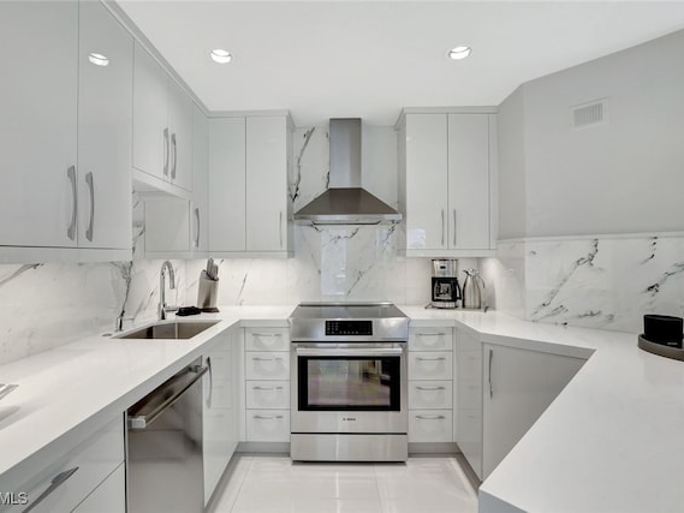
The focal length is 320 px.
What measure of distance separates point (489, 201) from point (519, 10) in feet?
4.14

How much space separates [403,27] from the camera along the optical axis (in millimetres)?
1552

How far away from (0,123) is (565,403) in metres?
1.75

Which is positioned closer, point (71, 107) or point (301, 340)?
point (71, 107)

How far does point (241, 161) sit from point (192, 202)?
0.51m

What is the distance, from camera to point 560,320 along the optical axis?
2023mm

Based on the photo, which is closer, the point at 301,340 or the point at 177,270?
the point at 301,340

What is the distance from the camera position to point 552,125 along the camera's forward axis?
6.87 feet

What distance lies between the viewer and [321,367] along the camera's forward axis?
2.12m

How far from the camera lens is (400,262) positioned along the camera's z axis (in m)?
2.80

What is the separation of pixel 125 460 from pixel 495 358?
68.5 inches

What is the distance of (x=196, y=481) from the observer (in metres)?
1.48

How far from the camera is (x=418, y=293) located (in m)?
2.80

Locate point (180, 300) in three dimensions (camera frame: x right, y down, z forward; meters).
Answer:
(-1.33, 0.37, 2.58)

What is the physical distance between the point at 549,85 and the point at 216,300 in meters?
2.81

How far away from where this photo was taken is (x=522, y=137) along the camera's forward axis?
2.19 meters

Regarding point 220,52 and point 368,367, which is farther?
point 368,367

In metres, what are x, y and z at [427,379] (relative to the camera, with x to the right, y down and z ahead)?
(0.57, 0.82, 2.17)

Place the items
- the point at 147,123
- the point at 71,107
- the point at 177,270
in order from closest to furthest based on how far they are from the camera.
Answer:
the point at 71,107
the point at 147,123
the point at 177,270

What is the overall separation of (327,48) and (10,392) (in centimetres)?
192

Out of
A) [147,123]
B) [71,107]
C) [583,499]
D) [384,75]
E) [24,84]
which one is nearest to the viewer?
[583,499]

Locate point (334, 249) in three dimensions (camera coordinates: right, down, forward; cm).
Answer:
(-7, -6, 279)

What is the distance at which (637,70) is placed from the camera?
181cm
